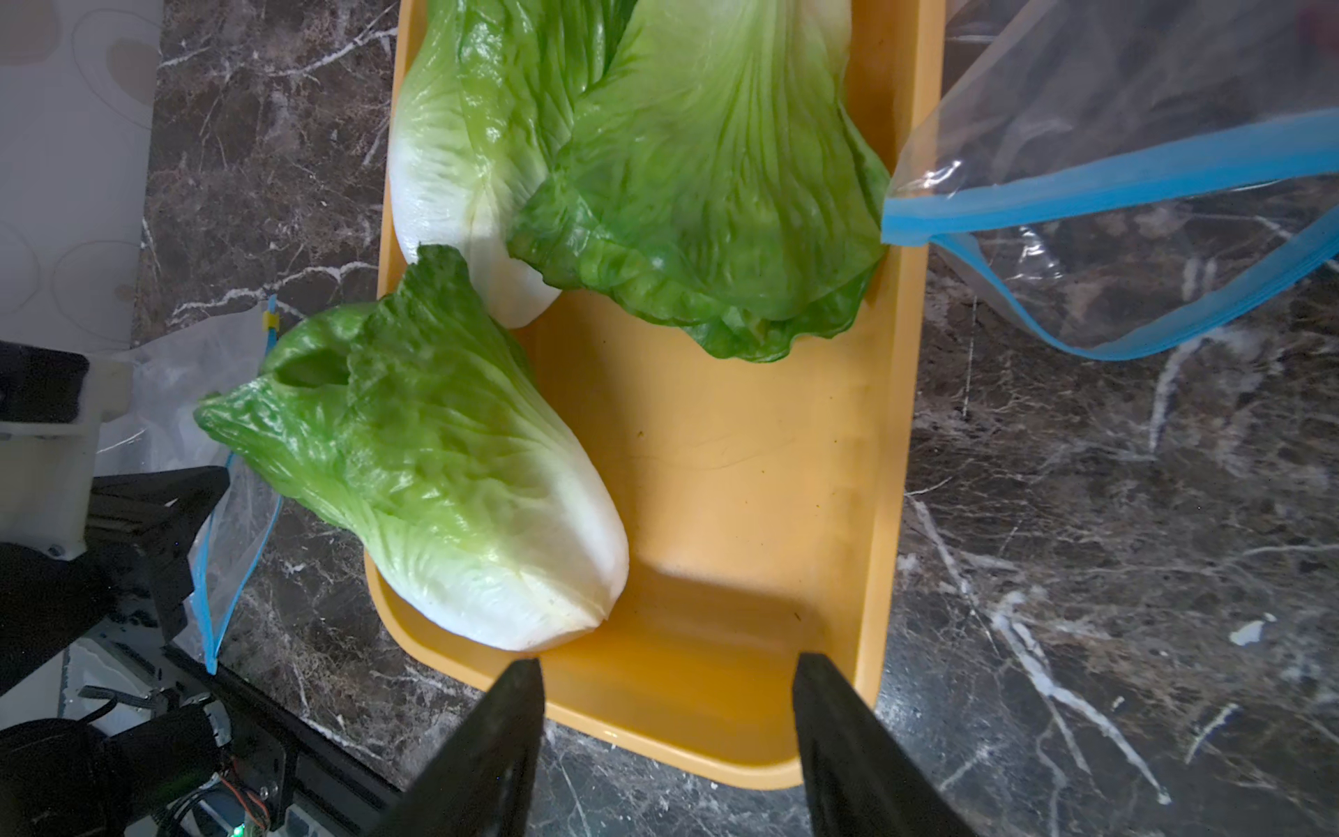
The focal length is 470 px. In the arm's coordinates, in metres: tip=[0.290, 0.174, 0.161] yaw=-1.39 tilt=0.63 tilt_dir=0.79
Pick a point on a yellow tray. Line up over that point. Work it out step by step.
Yellow tray: at (750, 463)
Going straight down, the gripper lands at: (783, 538)
Offset right in the picture ≈ -0.015 m
Offset up in the picture ≈ 0.033 m
Picture right, in the arm's axes = (cos(yaw), sin(yaw)) = (cos(-1.39), sin(-1.39)) = (0.180, -0.984)
Picture up, in the arm's axes = (-sin(yaw), cos(yaw)) = (0.984, 0.180)
Move = offset right · picture right + offset up · picture up = -0.015 · (0.180, -0.984) + 0.033 · (0.984, 0.180) = (0.030, 0.021) m
Target = tip + move = (0.290, 0.174) + (0.030, 0.021) = (0.320, 0.195) m
Distance to move = √(0.030² + 0.021²) = 0.037 m
Already lined up (within 0.02 m)? 0.037 ≥ 0.02, so no
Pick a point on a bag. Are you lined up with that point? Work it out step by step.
Bag: at (1118, 176)
Going straight down, the gripper lands at: (783, 538)
Offset right in the picture ≈ 0.093 m
Offset up in the picture ≈ 0.104 m
Picture right, in the arm's axes = (cos(yaw), sin(yaw)) = (cos(-1.39), sin(-1.39)) = (0.180, -0.984)
Picture up, in the arm's axes = (-sin(yaw), cos(yaw)) = (0.984, 0.180)
Move = offset right · picture right + offset up · picture up = 0.093 · (0.180, -0.984) + 0.104 · (0.984, 0.180) = (0.119, -0.073) m
Target = tip + move = (0.290, 0.174) + (0.119, -0.073) = (0.409, 0.101) m
Distance to move = √(0.119² + (-0.073)²) = 0.140 m
Lined up (within 0.02 m)? 0.140 ≥ 0.02, so no
